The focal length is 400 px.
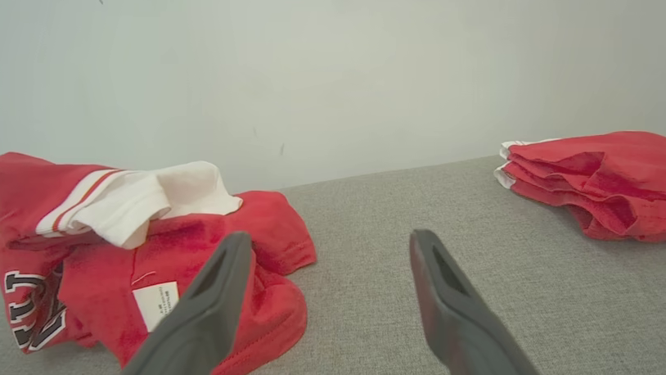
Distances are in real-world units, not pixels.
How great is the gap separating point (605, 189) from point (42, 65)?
0.713 metres

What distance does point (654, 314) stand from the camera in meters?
0.207

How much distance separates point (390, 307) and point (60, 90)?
0.612 metres

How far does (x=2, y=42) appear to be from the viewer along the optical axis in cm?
59.3

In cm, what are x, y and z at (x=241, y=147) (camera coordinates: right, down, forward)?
(-13.8, -6.0, 62.7)

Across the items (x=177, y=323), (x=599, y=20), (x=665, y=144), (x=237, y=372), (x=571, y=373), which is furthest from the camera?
(x=599, y=20)

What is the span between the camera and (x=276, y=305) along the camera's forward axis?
22.6 centimetres

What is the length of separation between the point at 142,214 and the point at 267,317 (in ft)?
0.302

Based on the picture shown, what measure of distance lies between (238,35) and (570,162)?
0.451 metres

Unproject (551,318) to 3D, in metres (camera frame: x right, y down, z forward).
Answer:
(0.126, 0.074, 0.217)

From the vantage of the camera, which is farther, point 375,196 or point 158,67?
point 158,67

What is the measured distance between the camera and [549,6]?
1.726 feet

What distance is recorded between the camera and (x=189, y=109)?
2.002 feet

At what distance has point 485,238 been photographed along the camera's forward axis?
29.5 cm

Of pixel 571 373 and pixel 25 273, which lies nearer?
pixel 571 373

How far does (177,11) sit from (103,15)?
4.16 inches

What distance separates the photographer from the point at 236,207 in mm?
299

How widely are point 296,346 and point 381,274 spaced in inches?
3.13

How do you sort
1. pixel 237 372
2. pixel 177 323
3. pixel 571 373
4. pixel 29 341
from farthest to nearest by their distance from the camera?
pixel 29 341 > pixel 237 372 > pixel 571 373 > pixel 177 323

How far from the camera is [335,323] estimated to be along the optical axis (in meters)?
0.243

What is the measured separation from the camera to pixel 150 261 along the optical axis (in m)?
0.230

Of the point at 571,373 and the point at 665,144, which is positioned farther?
the point at 665,144

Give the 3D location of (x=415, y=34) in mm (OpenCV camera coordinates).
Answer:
(111, -202, 552)
